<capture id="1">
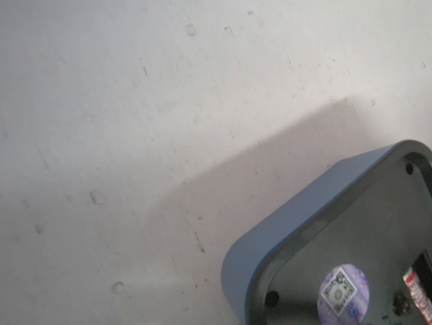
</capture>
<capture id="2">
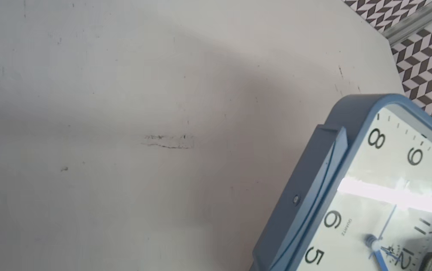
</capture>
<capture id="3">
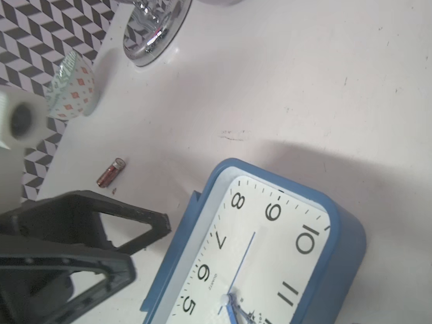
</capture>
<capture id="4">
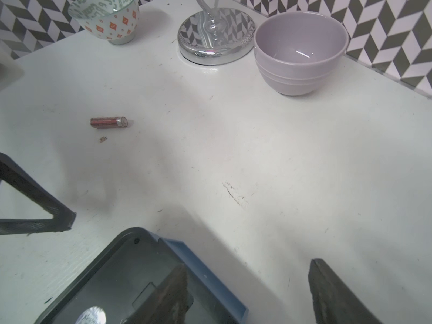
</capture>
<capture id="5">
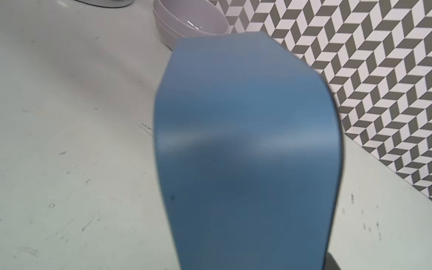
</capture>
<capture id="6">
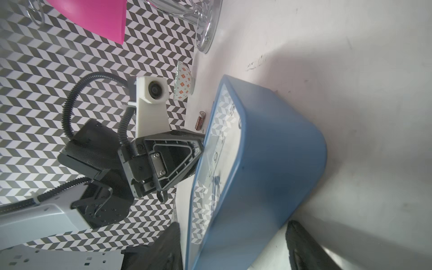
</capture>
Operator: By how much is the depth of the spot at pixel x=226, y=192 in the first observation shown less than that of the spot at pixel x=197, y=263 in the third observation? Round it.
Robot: 7 cm.
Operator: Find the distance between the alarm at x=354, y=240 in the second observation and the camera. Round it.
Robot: 17 cm.
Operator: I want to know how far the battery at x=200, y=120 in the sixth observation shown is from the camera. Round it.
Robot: 29 cm.
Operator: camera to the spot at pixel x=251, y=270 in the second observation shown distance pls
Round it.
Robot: 18 cm.
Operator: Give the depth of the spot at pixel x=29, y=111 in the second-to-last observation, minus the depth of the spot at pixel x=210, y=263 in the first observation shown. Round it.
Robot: 14 cm.
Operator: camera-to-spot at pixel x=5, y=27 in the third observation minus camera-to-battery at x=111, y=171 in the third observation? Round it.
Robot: 21 cm.
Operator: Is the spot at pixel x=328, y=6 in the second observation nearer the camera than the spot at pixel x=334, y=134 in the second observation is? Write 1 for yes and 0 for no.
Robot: 0
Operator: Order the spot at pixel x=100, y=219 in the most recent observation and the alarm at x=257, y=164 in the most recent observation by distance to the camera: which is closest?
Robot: The alarm at x=257, y=164 in the most recent observation.
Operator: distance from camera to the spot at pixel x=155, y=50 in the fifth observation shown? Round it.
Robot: 41 cm.
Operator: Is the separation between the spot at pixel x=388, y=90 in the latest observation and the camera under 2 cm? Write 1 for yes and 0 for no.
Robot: 0
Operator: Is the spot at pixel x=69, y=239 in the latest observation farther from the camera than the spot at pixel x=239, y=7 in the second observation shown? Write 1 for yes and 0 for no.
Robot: 1
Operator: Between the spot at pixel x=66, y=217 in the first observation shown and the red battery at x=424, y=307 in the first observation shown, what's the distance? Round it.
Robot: 15 cm.
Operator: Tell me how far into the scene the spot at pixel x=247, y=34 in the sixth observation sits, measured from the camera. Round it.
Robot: 17 cm.
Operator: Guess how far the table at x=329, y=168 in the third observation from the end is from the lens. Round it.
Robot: 22 cm.
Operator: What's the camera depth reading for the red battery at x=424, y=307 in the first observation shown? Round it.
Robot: 9 cm.
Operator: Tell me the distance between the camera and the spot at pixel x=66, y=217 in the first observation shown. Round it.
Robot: 10 cm.
